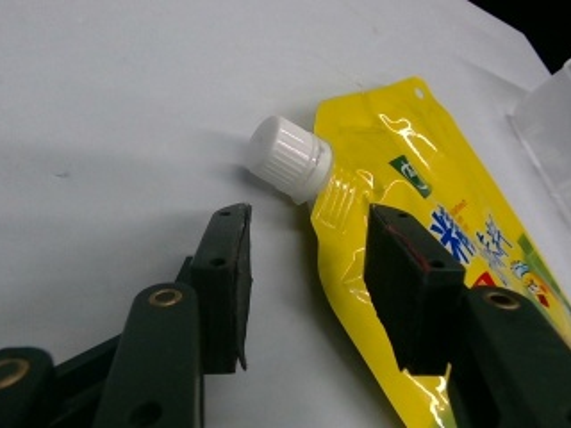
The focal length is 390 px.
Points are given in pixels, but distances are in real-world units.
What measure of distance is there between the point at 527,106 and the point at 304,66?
0.224 metres

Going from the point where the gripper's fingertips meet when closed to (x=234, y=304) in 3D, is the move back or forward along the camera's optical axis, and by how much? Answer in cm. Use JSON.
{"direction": "back", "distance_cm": 4.4}

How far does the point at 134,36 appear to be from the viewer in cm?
13.4

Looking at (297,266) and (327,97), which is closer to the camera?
(297,266)

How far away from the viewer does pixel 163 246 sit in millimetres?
106

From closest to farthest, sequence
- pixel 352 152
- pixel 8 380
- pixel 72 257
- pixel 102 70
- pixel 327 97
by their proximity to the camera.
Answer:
pixel 8 380, pixel 72 257, pixel 102 70, pixel 352 152, pixel 327 97

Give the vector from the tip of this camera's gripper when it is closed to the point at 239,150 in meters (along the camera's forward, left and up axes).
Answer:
(0.024, 0.022, 0.030)

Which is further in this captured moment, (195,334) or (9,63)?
(9,63)

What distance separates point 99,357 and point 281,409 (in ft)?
0.197

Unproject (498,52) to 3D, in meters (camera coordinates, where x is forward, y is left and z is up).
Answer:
(0.409, -0.221, 0.168)

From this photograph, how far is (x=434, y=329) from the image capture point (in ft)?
0.241

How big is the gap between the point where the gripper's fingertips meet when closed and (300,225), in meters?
0.025

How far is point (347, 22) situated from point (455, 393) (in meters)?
0.222

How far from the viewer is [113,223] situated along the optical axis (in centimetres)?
10.1

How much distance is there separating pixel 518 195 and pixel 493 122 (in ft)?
0.227

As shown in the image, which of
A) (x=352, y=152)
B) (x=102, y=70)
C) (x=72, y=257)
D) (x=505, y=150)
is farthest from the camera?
(x=505, y=150)

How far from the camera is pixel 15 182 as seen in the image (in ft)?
0.299

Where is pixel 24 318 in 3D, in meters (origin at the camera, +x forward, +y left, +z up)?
(0.080, 0.056, -0.022)

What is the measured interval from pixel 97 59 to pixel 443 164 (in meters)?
0.153

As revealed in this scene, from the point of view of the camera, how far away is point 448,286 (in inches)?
2.80

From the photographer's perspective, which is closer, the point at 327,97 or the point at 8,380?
the point at 8,380

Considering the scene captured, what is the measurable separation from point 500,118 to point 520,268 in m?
0.163

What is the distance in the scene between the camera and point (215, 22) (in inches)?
6.46

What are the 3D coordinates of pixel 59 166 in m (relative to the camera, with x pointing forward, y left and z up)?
(0.099, 0.059, 0.012)

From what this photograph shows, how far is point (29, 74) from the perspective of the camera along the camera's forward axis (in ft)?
0.348

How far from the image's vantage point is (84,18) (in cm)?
12.6

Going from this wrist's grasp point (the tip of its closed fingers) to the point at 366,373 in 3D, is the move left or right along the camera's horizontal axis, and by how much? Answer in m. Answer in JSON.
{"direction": "right", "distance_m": 0.021}
